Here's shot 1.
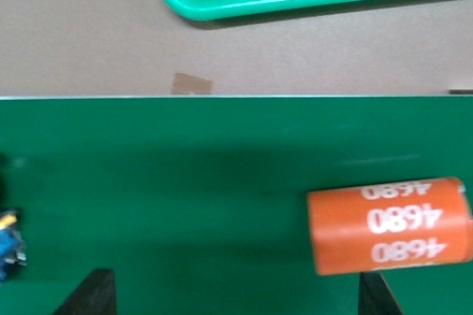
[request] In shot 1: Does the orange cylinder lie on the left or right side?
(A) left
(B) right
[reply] B
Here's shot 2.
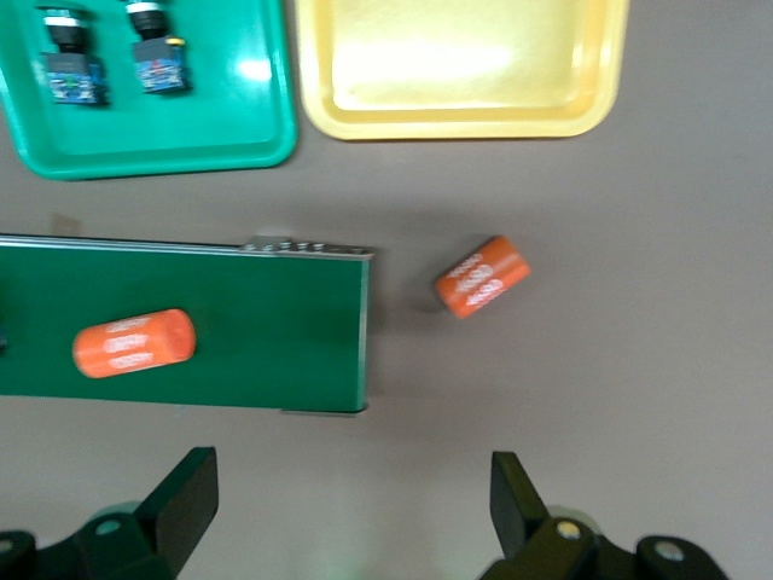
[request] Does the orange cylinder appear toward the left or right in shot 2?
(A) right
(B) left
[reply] B
